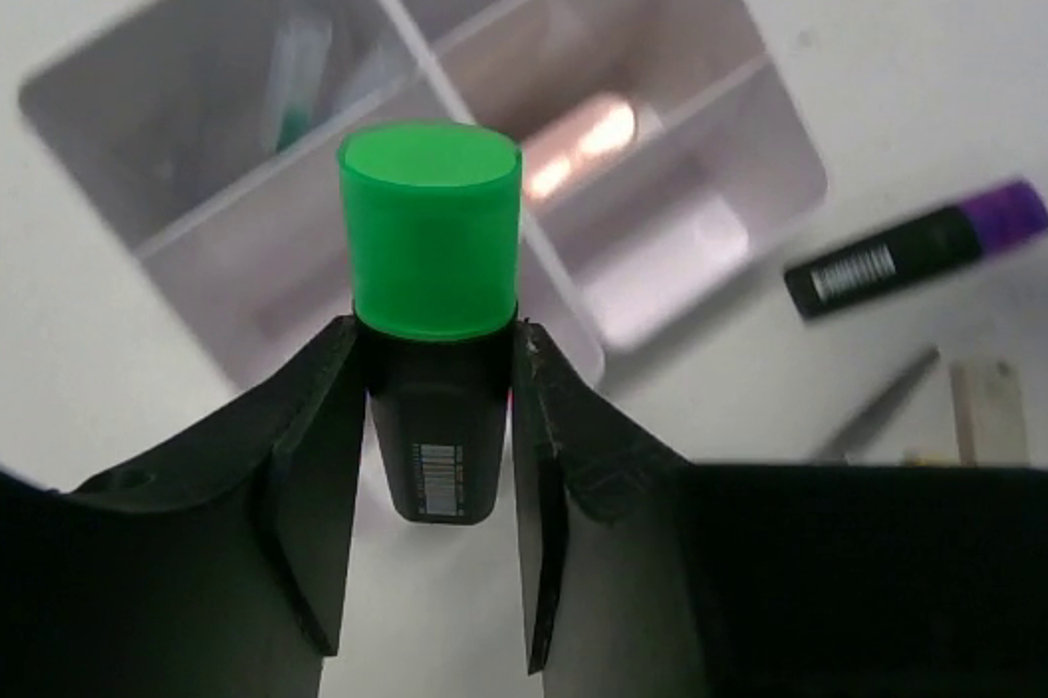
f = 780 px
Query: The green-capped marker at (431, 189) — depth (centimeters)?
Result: around 11.9 centimetres
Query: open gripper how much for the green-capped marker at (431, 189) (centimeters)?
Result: around 2.7 centimetres
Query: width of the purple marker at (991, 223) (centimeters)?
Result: around 2.3 centimetres
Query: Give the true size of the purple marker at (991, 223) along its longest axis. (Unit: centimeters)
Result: around 10.7 centimetres
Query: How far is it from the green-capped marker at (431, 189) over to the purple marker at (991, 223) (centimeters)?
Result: around 28.2 centimetres
